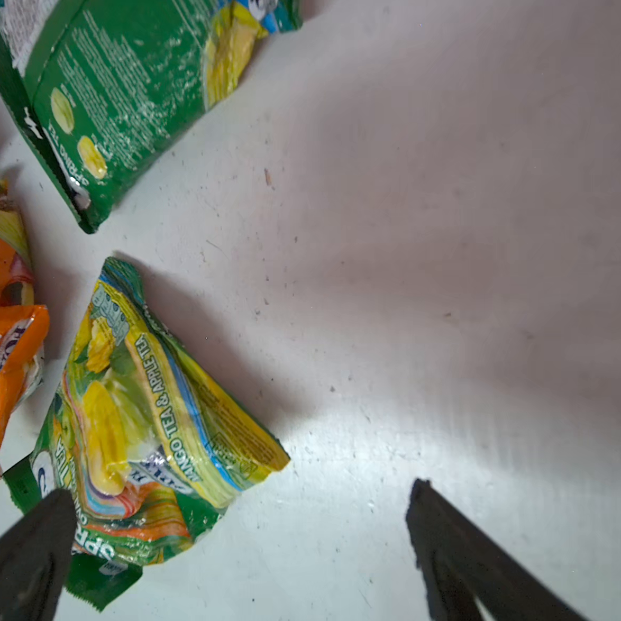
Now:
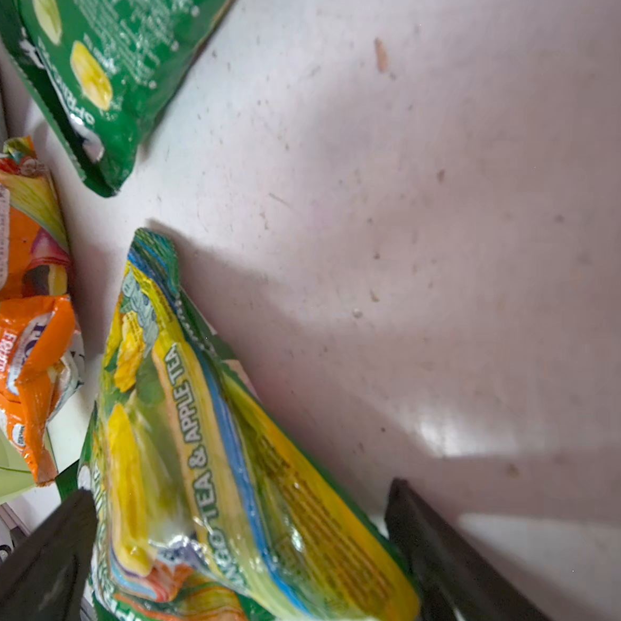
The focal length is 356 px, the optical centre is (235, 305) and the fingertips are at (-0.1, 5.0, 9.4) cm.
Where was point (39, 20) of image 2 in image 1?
[55, 116]
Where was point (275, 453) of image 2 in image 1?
[211, 394]
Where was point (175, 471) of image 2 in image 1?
[146, 411]
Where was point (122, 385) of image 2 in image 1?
[96, 368]
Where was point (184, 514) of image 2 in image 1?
[153, 436]
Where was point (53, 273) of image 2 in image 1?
[25, 289]
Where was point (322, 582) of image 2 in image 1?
[239, 453]
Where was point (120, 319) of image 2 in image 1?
[90, 323]
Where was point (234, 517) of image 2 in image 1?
[188, 429]
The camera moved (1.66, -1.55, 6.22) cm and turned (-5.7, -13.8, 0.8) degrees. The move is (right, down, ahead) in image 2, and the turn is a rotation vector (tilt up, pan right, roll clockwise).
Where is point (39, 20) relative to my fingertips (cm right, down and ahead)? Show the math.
Match in image 1: (55, 116)
Lens distortion: small
With the camera's turn undone = (55, 116) rotated by (5.7, 13.8, -0.8) degrees = (143, 89)
Shift in x = 143 - 39 = 104 px
Pixels from centre = 143 - 235 = -92 px
Depth = (focal length × move right - pixels from centre × move ahead) / shift = (356 × 1.66 - (-92) × 6.22) / 104 = (590.96 - (-572.24)) / 104 = 1163.2 / 104 = 11.2 cm
Right of the camera ≈ -6.1 cm
Down from the camera ≈ -8.4 cm
Offset = (right, down, depth) - fingertips = (-6.1, -8.4, 11.2) - (-0.1, 5.0, 9.4) = (-6.0, -13.4, 1.8) cm
Between the fingers? no
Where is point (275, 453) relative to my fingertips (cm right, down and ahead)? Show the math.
Match in image 1: (211, 394)
Lens distortion: small
With the camera's turn undone = (211, 394) rotated by (5.7, 13.8, -0.8) degrees = (298, 358)
Shift in y = 358 - 453 = -95 px
Pixels from centre = 358 - 305 = 53 px
Depth = (focal length × move down - pixels from centre × move ahead) / shift = (356 × (-1.55) - 53 × 6.22) / (-95) = (-551.8 - 329.66) / (-95) = -881.46 / (-95) = 9.3 cm
Right of the camera ≈ 1.1 cm
Down from the camera ≈ 3.6 cm
Offset = (right, down, depth) - fingertips = (1.1, 3.6, 9.3) - (-0.1, 5.0, 9.4) = (1.2, -1.4, -0.1) cm
Between the fingers? maybe
